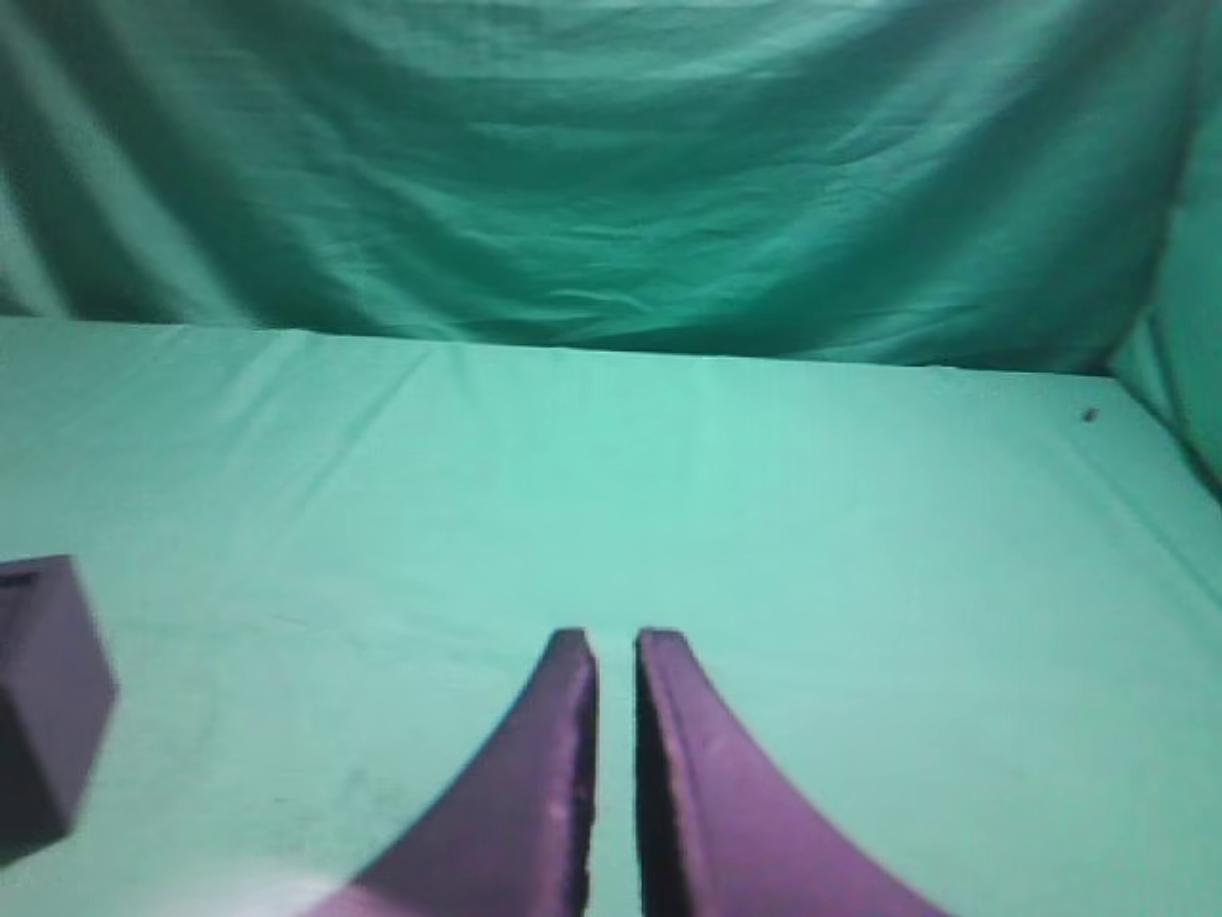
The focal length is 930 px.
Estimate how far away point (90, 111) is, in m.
0.788
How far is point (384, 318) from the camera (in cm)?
82.5
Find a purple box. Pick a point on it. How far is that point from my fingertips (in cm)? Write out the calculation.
Where the fingertips would meet: pixel (606, 620), depth ≈ 12.1 cm
Purple box: pixel (42, 698), depth ≈ 36.2 cm
Forward = object depth - fingertip depth = 36.2 - 12.1 = 24.1 cm
Right of the fingertips ≈ -21.8 cm
Down from the fingertips ≈ 8.0 cm
Distance = √(forward² + right² + down²) = √(24.1² + (-21.8)² + 8.0²) = 33.5 cm
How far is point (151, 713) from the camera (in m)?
0.432
